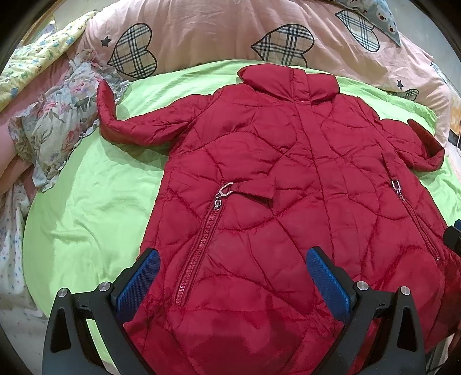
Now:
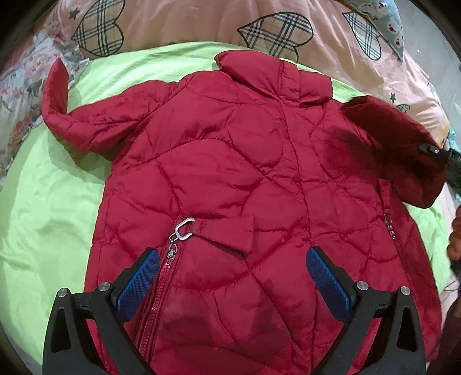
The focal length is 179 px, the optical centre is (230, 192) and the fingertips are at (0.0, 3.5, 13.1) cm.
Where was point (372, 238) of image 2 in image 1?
[380, 199]
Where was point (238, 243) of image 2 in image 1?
[264, 193]
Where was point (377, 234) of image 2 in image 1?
[385, 196]
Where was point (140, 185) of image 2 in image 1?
[194, 163]
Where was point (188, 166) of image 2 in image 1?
[227, 149]
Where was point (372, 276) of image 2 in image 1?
[383, 231]
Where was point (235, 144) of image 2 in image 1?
[259, 134]
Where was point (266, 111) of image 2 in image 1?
[281, 110]
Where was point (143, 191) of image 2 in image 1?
[196, 167]
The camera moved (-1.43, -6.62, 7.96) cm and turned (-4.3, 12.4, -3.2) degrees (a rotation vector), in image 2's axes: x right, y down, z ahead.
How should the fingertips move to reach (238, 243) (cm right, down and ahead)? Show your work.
Match in image 1: (264, 193)
Lens distortion: small
Without the rotation = (264, 193) rotated by (4.3, -12.4, 3.2) degrees = (225, 180)
Disparity in y = 180 - 243 = -63 px
Pixels from centre = 180 - 192 = -12 px
Depth = (focal length * move down - pixels from centre * move ahead) / disparity = (179 * (-6.62) - (-12) * 7.96) / (-63) = (-1184.98 - (-95.52)) / (-63) = -1089.46 / (-63) = 17.3 cm
Right of the camera: about 0.8 cm
Down from the camera: about 5.2 cm
From the fingertips = (right, down, depth) - fingertips = (0.8, 5.2, 17.3) - (0.0, 3.5, 13.1) = (0.8, 1.7, 4.2) cm
Between the fingers? no
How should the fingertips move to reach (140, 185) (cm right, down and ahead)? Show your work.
Match in image 1: (194, 163)
Lens distortion: small
Without the rotation = (194, 163) rotated by (4.3, -12.4, 3.2) degrees = (152, 143)
Disparity in y = 143 - 185 = -42 px
Pixels from centre = 143 - 192 = -49 px
Depth = (focal length * move down - pixels from centre * move ahead) / disparity = (179 * (-6.62) - (-49) * 7.96) / (-42) = (-1184.98 - (-390.04)) / (-42) = -794.94 / (-42) = 18.9 cm
Right of the camera: about -10.4 cm
Down from the camera: about -0.7 cm
From the fingertips = (right, down, depth) - fingertips = (-10.4, -0.7, 18.9) - (0.0, 3.5, 13.1) = (-10.4, -4.2, 5.8) cm
Between the fingers? no
